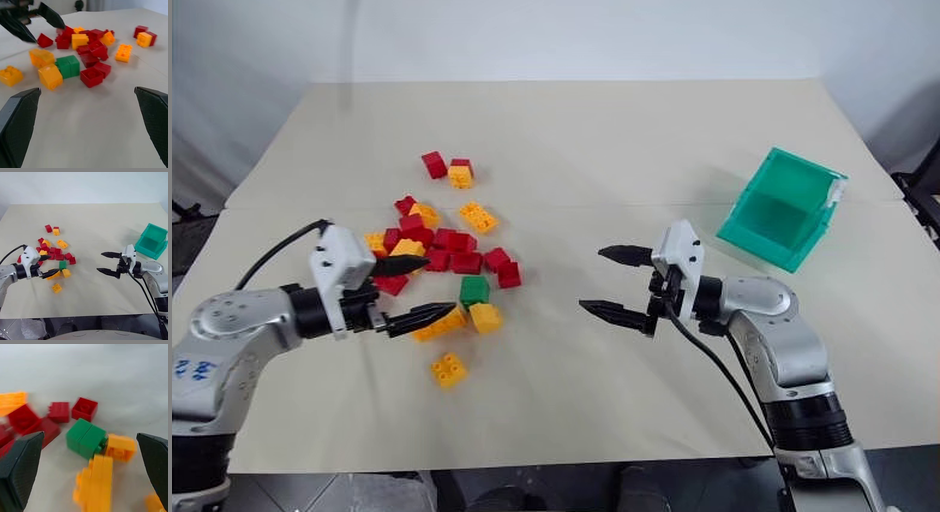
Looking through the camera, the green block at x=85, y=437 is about 0.158 meters away.
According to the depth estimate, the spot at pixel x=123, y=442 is 0.154 meters from the camera.
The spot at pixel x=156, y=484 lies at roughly 0.079 meters from the camera.
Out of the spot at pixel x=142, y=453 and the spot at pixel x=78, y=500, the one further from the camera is the spot at pixel x=78, y=500.
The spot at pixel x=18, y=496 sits 0.062 meters from the camera.
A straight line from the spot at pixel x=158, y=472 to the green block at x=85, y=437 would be 0.092 meters long.
